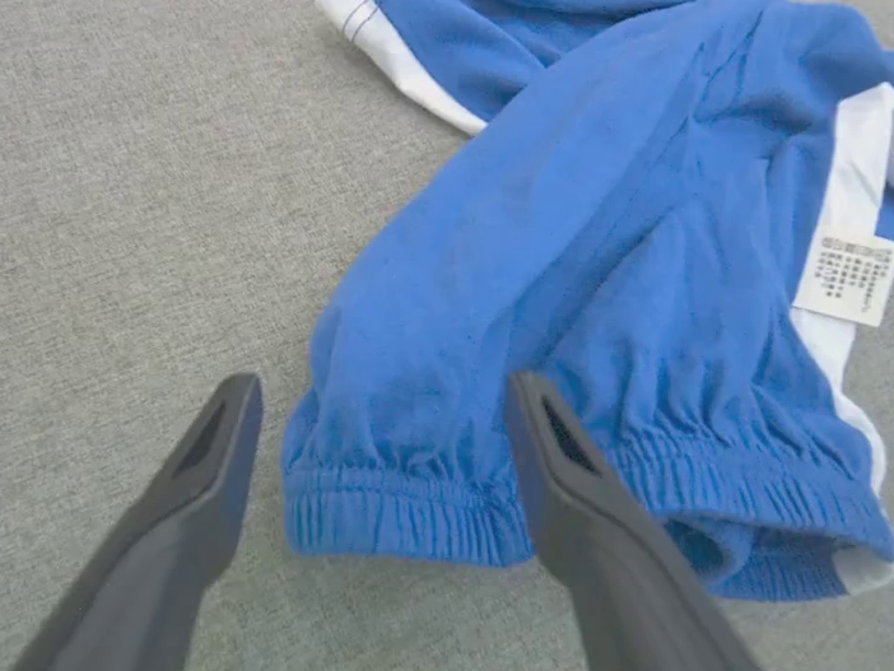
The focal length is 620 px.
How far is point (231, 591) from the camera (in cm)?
15.7
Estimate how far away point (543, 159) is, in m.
0.165
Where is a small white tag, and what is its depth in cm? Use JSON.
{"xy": [850, 271], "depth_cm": 18.0}
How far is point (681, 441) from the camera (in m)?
0.138
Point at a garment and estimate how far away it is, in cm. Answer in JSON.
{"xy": [702, 125], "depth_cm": 18.9}
